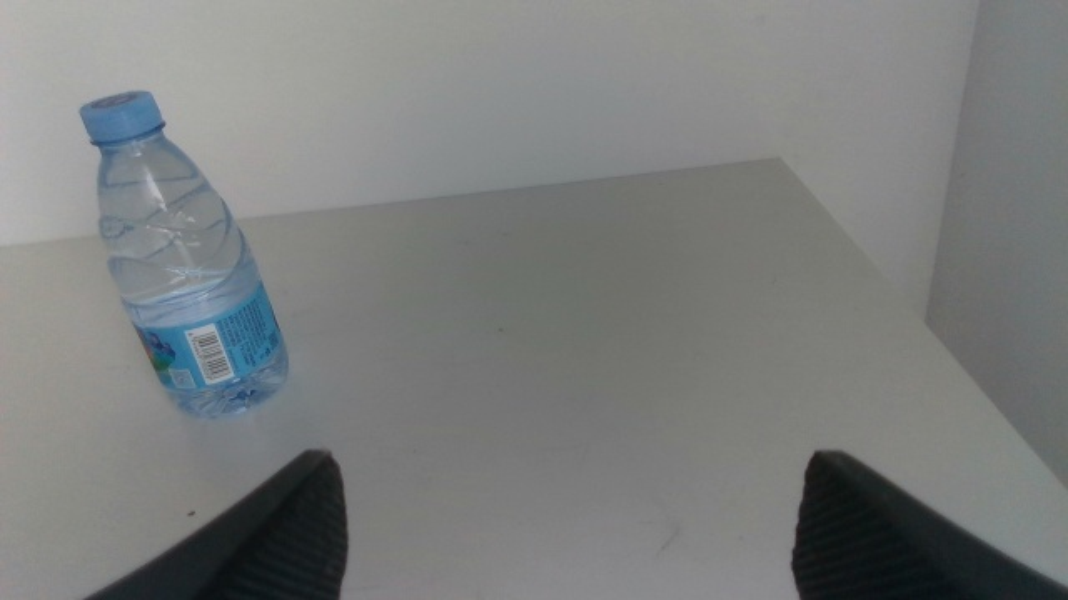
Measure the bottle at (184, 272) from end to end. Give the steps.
Real size ~ 16.5 cm
Opposite edges: (106, 97), (245, 409)
Apparent size = sqrt((245 - 106)**2 + (409 - 97)**2) = 342 px
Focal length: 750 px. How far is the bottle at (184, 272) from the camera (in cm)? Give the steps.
Depth = focal length * real size / apparent size = 750 * 16.5 / 342 = 36.2 cm
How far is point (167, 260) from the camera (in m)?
0.35
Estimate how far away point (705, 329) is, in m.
0.42
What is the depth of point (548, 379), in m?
0.40
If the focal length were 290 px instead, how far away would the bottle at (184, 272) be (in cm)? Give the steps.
Depth = focal length * real size / apparent size = 290 * 16.5 / 342 = 14.0 cm
